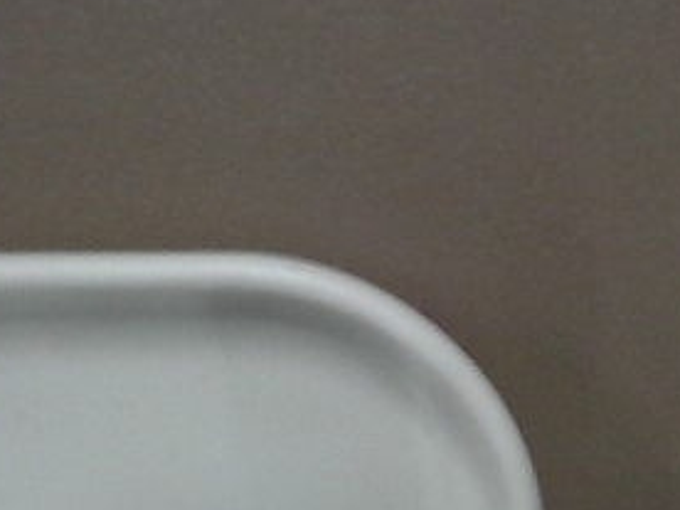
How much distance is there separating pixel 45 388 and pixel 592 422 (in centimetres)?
6.3

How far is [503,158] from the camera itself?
12.5cm

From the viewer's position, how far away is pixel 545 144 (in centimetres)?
12.4

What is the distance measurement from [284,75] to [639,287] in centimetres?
4.6

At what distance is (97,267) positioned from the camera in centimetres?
12.7

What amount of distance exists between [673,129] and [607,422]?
35 millimetres

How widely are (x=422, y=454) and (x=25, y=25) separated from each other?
0.210 ft

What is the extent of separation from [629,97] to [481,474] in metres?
0.045

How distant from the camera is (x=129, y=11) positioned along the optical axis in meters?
0.123

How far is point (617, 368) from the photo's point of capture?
0.129 meters

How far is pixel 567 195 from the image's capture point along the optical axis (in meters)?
0.125

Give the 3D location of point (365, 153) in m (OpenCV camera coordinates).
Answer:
(0.003, -0.011, 0.125)

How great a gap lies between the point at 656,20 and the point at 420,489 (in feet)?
0.191

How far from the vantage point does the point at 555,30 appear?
0.399 feet

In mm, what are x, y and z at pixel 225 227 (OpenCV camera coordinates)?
(-13, -3, 127)

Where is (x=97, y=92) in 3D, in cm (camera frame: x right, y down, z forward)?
(-2.6, -1.8, 12.5)

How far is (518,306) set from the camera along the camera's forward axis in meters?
0.128

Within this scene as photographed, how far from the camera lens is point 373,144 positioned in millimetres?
125
